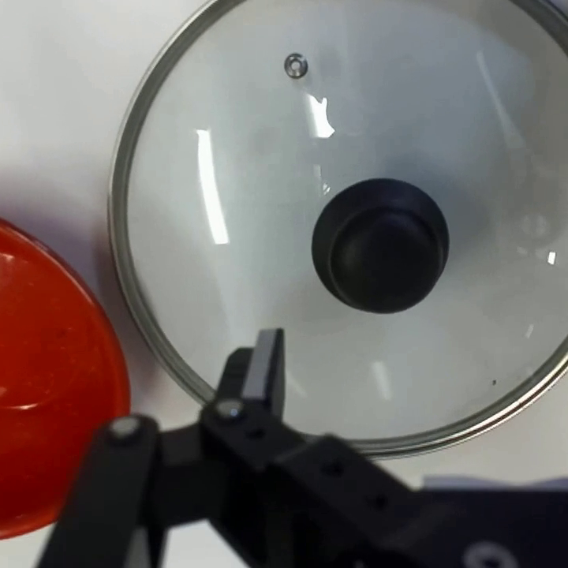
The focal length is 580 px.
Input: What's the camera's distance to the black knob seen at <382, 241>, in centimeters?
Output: 23.1
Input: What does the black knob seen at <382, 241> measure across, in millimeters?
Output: 57
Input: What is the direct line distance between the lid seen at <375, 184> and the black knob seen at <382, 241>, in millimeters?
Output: 30
